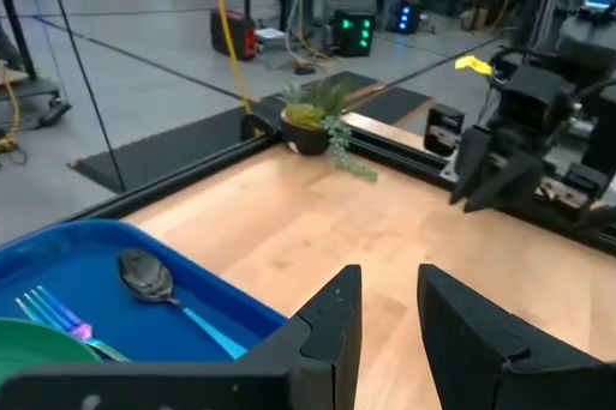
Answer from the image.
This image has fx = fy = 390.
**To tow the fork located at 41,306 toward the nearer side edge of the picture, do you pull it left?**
yes

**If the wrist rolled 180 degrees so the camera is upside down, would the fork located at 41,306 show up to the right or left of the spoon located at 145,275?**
right

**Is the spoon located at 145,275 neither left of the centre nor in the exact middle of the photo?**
no

